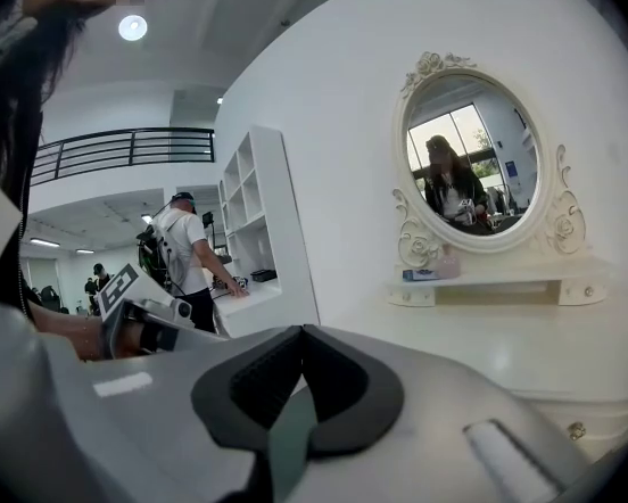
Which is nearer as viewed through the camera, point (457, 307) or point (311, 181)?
point (457, 307)

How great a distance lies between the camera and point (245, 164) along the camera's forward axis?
3.889 feet

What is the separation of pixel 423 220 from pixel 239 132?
2191 mm

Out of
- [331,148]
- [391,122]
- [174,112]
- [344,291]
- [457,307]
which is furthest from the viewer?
[174,112]

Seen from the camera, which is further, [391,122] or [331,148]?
[331,148]

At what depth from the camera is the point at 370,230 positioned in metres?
0.771

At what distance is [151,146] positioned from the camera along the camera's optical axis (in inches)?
82.45

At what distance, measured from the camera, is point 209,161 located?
2808 mm

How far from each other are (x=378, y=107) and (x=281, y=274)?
100.2 cm

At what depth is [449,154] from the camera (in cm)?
46.4

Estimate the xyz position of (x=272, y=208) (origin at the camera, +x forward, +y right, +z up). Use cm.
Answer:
(102.6, -25.7, 26.5)

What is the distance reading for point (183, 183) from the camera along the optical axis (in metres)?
2.402

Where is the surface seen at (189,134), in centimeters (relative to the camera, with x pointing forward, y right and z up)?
(256.6, -254.2, 237.7)

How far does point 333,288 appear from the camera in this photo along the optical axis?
1.039 meters

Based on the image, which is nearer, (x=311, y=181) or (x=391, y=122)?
(x=391, y=122)

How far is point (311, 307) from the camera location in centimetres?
116.9

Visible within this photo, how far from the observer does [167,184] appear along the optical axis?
222.1cm

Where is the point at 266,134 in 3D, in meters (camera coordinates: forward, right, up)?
(1.033, -0.326, 0.823)

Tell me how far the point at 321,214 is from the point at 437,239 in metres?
0.625

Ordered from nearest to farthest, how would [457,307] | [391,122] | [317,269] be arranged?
1. [457,307]
2. [391,122]
3. [317,269]

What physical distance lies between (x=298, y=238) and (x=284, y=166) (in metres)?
0.517

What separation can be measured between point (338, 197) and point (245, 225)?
2.617 feet

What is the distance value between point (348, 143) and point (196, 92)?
16.313 feet
